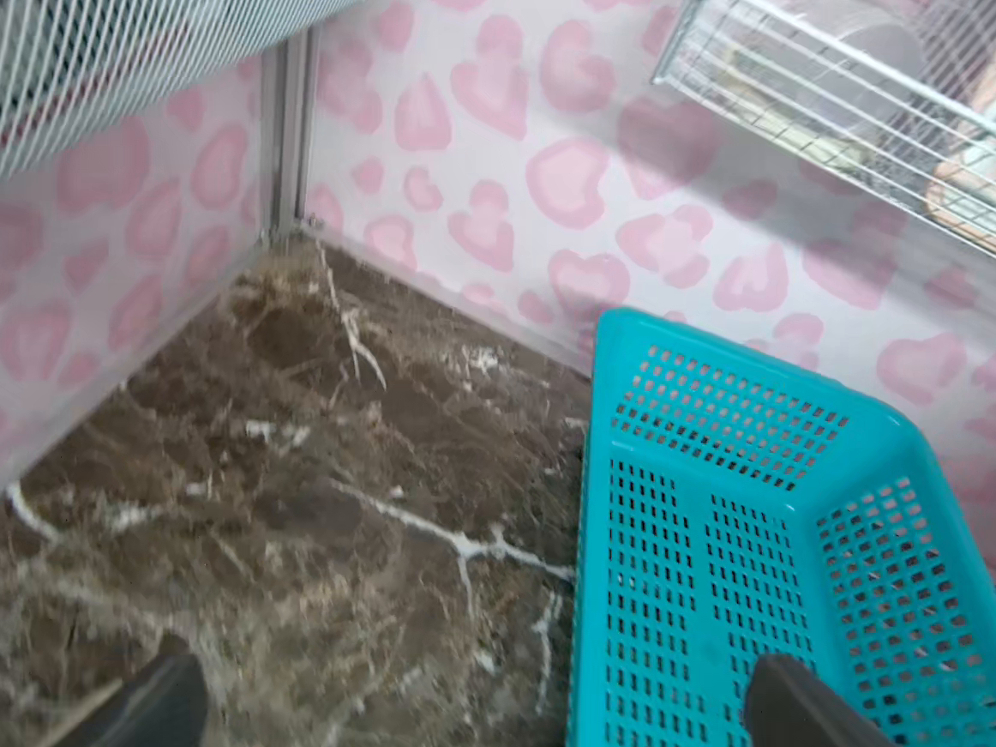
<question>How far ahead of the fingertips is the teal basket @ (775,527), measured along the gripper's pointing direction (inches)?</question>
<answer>11.2 inches</answer>
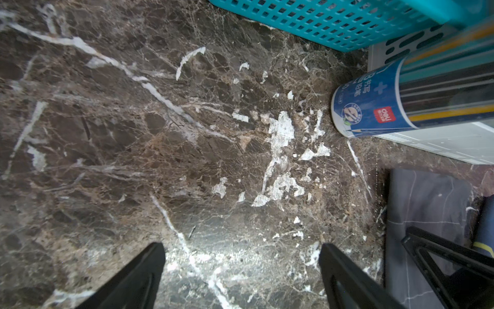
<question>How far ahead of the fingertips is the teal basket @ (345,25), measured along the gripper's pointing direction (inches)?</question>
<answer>5.8 inches</answer>
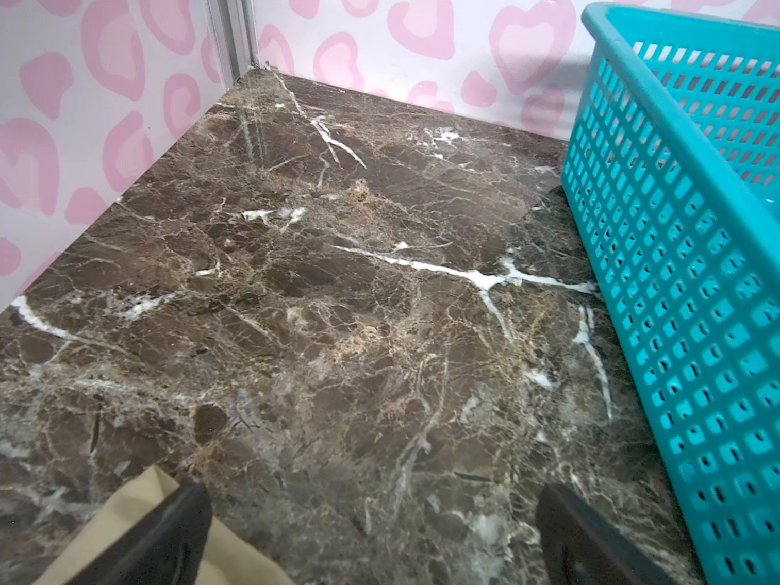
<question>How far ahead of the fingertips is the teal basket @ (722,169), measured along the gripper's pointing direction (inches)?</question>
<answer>2.8 inches</answer>
